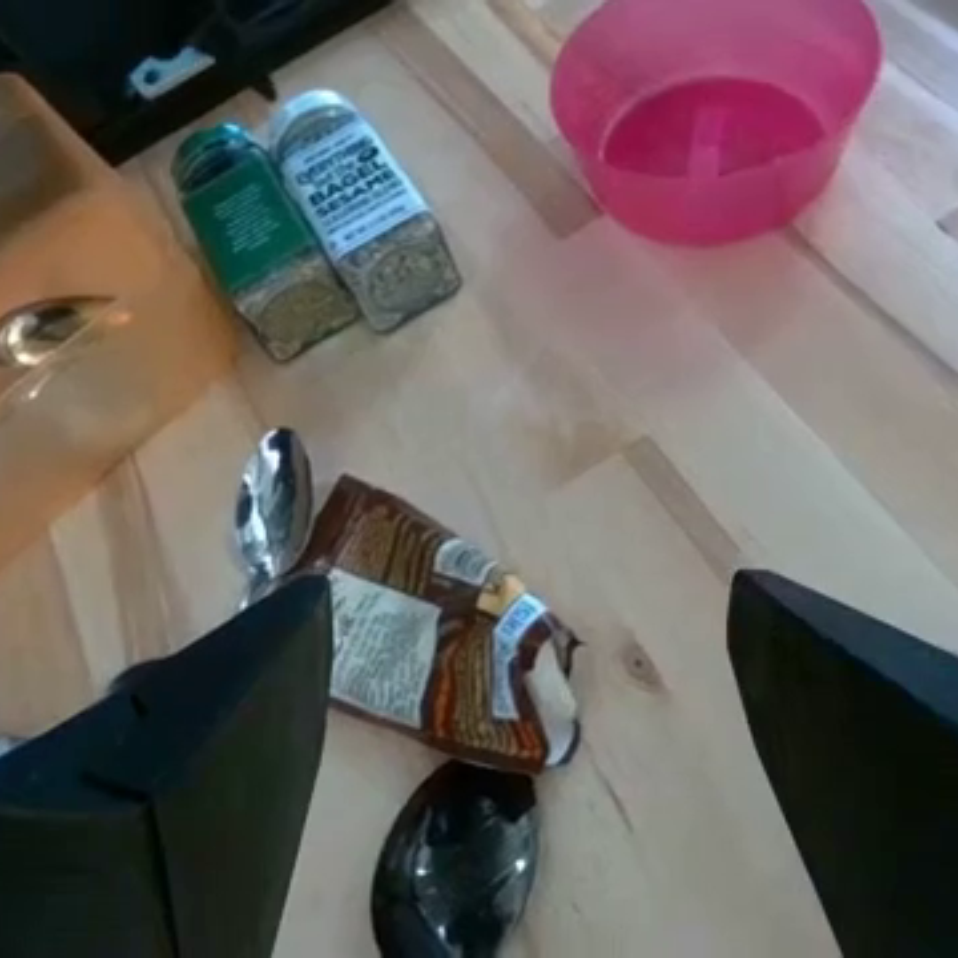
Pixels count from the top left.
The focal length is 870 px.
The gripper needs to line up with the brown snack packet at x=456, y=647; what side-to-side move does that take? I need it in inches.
left 0.5 inches
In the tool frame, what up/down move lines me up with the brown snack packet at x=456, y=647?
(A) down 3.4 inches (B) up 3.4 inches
(A) down 3.4 inches
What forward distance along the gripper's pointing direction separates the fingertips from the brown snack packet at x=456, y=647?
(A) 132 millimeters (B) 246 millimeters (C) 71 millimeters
(A) 132 millimeters
